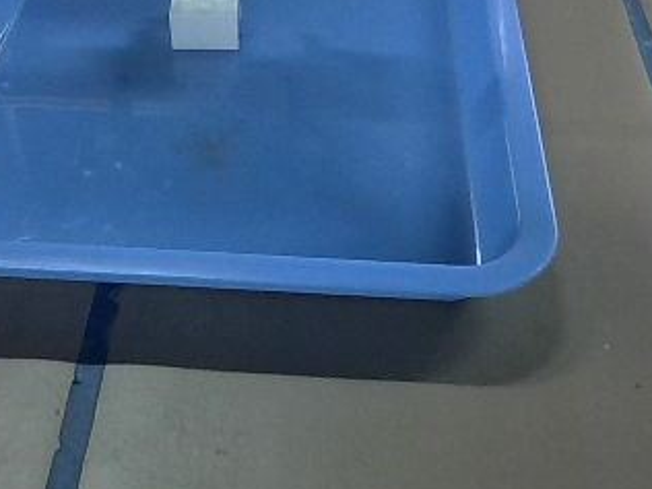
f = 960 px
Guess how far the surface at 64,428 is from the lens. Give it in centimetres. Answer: I'd say 31.6 cm.
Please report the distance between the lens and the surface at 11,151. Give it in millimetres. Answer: That's 412 mm.
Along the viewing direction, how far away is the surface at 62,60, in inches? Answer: 18.1 in or so.
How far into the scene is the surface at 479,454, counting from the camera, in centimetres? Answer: Somewhere near 31.7 cm.
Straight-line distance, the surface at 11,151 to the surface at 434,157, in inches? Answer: It comes to 7.2 in.
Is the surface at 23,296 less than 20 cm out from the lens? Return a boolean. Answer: false
